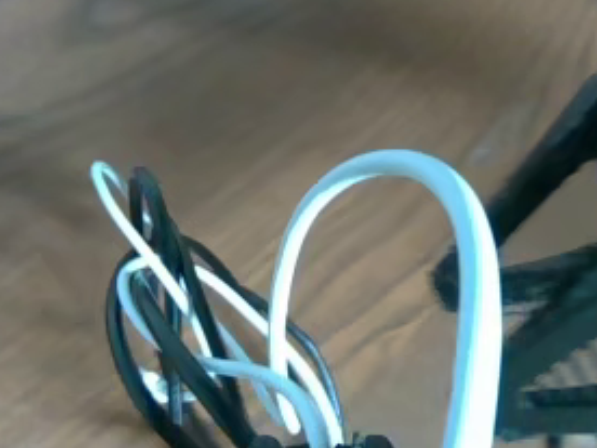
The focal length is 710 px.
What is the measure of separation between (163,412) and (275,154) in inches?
6.25

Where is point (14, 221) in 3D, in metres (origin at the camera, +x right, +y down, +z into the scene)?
(-0.134, -0.001, 0.336)

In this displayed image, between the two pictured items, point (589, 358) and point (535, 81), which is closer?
point (589, 358)

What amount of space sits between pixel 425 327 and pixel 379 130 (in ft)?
0.409

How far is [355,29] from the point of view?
46.0 centimetres

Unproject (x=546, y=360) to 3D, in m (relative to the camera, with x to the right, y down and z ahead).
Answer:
(0.055, 0.030, 0.153)

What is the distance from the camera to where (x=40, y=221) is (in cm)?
34.1

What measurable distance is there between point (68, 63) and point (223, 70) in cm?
8.6

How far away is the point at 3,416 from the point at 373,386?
17.8 cm

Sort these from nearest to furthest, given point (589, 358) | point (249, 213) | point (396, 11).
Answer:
point (589, 358)
point (249, 213)
point (396, 11)

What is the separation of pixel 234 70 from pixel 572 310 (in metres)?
0.301

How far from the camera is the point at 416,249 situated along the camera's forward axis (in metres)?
0.412

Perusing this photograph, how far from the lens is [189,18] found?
0.416 m

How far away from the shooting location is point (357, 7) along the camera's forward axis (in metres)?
0.467

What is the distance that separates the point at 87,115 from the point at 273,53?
0.397ft

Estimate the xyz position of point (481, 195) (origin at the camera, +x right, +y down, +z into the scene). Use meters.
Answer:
(0.116, -0.018, 0.443)

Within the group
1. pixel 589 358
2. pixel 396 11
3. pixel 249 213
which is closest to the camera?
pixel 589 358

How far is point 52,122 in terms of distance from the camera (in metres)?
0.362

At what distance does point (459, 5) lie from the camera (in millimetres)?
504

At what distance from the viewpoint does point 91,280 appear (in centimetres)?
33.9

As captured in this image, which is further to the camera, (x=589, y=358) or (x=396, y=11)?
(x=396, y=11)

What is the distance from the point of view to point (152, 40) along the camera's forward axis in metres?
0.401
